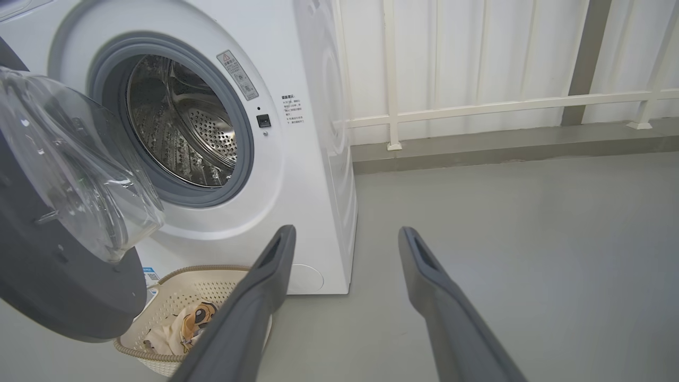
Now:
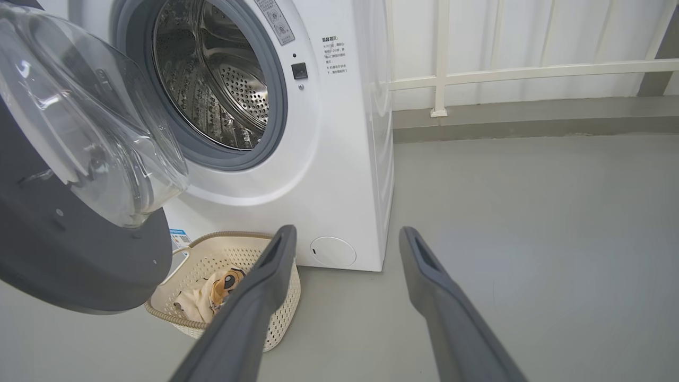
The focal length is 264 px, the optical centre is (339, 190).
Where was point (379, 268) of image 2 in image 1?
[345, 291]
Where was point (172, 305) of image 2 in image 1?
[142, 344]
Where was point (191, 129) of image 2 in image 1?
[161, 169]
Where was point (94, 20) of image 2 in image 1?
[72, 74]
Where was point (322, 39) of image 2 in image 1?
[282, 97]
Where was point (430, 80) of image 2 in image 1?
[384, 118]
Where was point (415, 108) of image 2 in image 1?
[373, 142]
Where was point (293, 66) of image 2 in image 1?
[257, 116]
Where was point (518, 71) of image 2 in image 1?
[459, 109]
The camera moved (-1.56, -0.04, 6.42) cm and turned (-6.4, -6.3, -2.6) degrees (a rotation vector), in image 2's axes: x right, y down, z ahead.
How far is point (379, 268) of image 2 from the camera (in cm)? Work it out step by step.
In image 1: (345, 291)
Lens distortion: small
Corrected for the turn = (345, 291) rotated by (6.4, 6.3, 2.6) degrees = (370, 260)
Parallax in x = 370 - 379 = -9 px, too small to triangulate
Depth by eye ≈ 58.7 cm
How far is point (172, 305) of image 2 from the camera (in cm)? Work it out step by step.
In image 1: (142, 344)
Lens distortion: too large to triangulate
Depth by eye ≈ 53.7 cm
